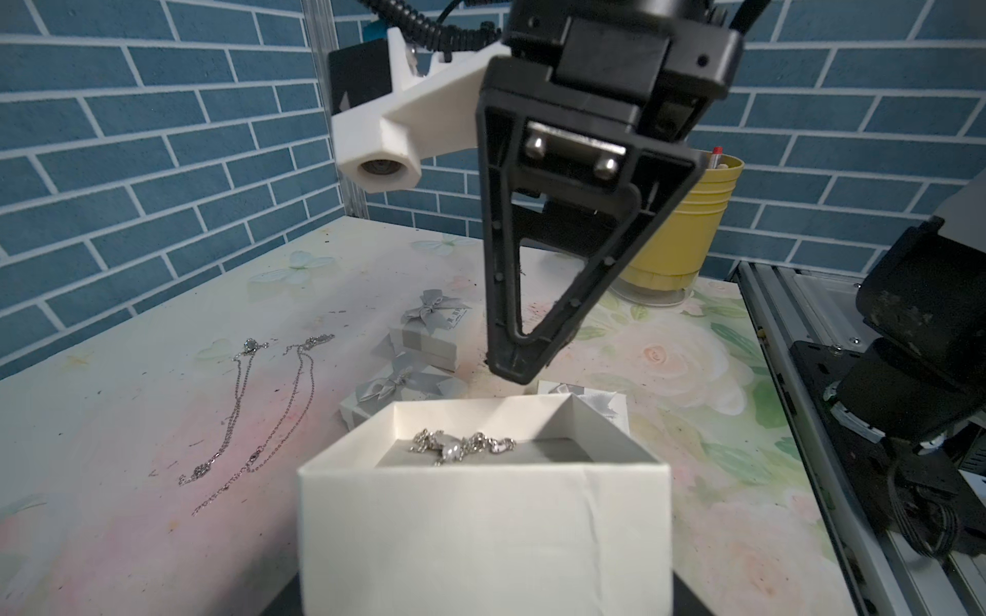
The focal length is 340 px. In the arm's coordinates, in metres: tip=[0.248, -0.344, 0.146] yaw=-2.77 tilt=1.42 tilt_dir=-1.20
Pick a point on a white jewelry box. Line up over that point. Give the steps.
White jewelry box: at (480, 511)
Where the gripper would land: below the image
Gap right in the image: about -0.001 m
Gap up in the image: about -0.019 m, ignoring height (the point only appears above the landing spot because of the viewpoint)
Image right, in the arm's axes = (cos(yaw), sin(yaw)) = (cos(-2.77), sin(-2.77)) = (-0.932, -0.363)
Image up, in the arm's axes = (-sin(yaw), cos(yaw)) = (0.363, -0.932)
Move = gap right * image right + gap up * image up = -0.001 * (-0.932, -0.363) + (-0.019) * (0.363, -0.932) = (-0.006, 0.018) m
Target = tip + move = (0.248, -0.344) + (-0.006, 0.018) = (0.242, -0.326) m
Length of the move = sqrt((-0.006)^2 + 0.018^2) = 0.019 m
Lined up before the move (within 0.02 m)? 0.019 < 0.02, so yes
